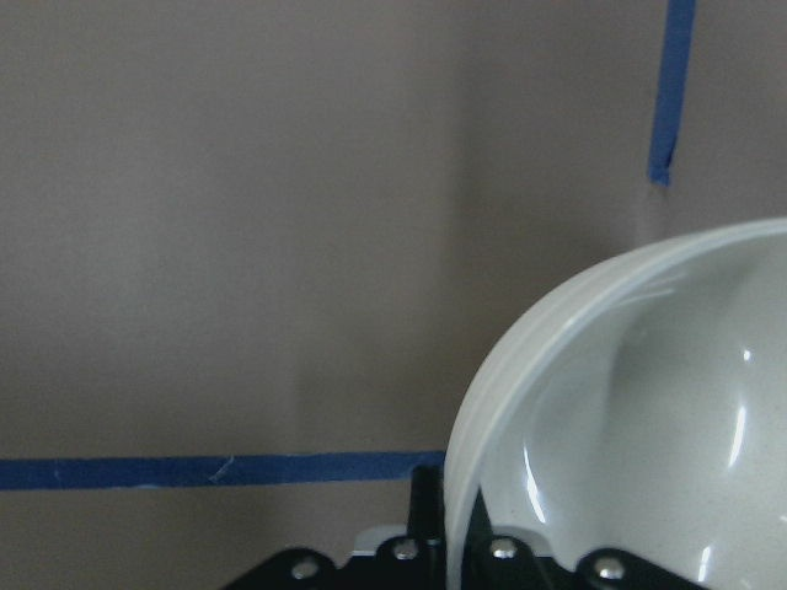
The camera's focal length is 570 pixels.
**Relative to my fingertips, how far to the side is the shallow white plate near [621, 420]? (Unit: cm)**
6.6 cm to the right

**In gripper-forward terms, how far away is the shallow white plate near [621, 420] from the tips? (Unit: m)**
0.041 m

